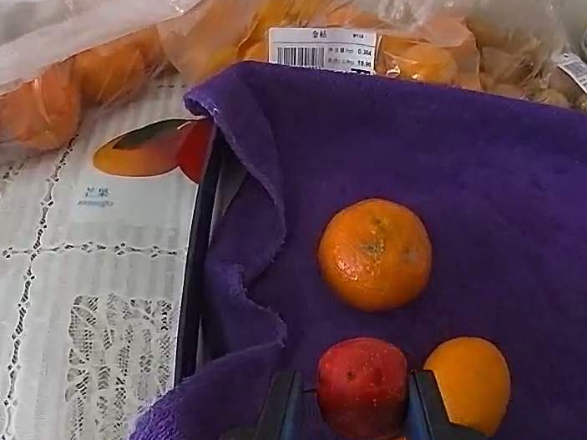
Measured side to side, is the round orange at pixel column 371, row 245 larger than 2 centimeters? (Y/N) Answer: Y
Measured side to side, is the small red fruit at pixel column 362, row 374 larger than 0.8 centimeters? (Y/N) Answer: Y
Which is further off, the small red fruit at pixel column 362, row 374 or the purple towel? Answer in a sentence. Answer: The farther one is the purple towel.
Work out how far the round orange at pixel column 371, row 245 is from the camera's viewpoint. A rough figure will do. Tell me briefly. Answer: Close to 18 centimeters.
